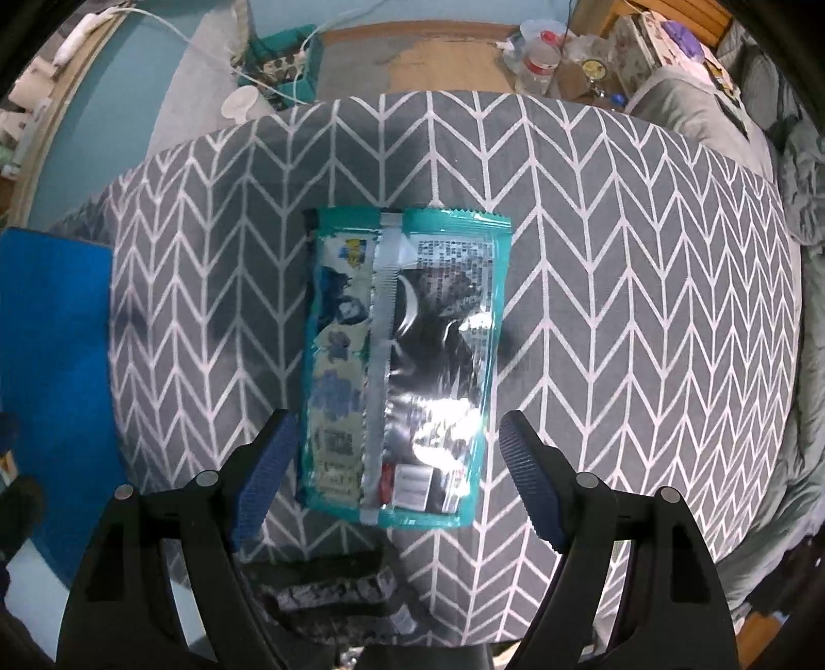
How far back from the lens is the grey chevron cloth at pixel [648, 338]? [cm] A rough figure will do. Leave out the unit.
14

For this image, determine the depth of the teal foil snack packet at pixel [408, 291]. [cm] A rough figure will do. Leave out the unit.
13

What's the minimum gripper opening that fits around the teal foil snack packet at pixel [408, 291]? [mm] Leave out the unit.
85

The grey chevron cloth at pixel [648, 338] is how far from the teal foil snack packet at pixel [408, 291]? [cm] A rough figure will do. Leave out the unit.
14

